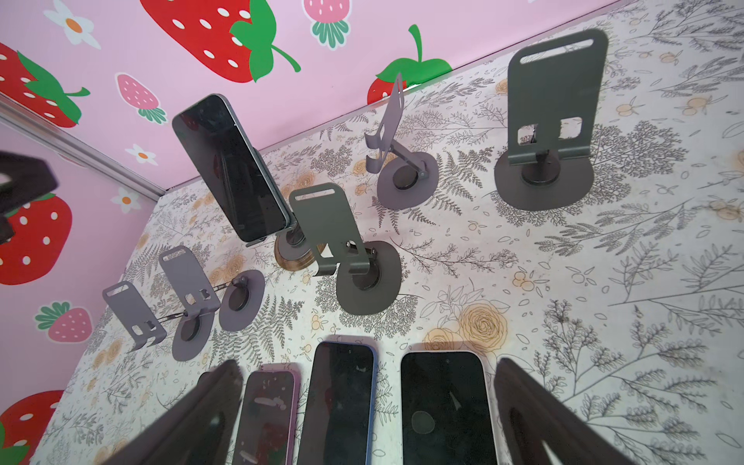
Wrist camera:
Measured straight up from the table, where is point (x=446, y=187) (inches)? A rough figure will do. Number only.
0

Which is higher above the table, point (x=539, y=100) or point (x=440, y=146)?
point (x=539, y=100)

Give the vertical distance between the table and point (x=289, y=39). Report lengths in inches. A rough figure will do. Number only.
5

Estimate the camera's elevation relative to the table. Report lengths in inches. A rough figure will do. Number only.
10

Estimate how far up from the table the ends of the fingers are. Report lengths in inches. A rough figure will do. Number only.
6

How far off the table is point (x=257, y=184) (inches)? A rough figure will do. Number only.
4

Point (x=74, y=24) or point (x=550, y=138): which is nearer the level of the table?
point (x=550, y=138)

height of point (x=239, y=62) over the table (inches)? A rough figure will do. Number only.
5

